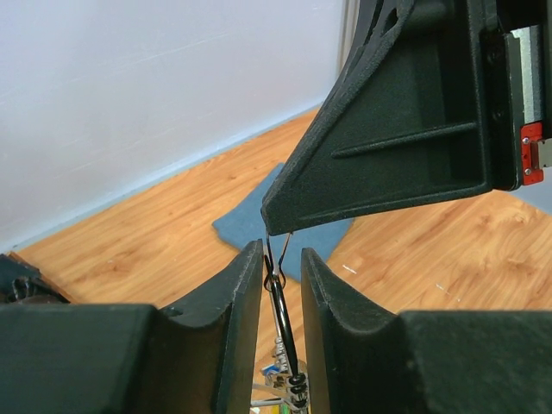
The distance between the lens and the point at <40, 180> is 23.4 inches.
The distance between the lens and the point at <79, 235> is 24.6 inches.
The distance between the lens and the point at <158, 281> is 21.7 inches.
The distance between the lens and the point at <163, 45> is 23.7 inches.
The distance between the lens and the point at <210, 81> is 27.6 inches.
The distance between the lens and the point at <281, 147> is 31.3 inches.
